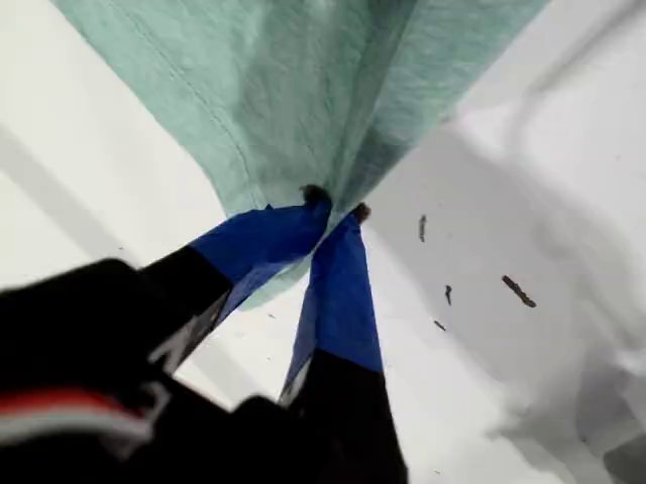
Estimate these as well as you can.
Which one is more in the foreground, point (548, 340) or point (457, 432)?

point (548, 340)

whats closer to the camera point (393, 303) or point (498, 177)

point (498, 177)

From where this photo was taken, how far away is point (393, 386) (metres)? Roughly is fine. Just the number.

0.25

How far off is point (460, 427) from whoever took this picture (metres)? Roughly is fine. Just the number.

0.24

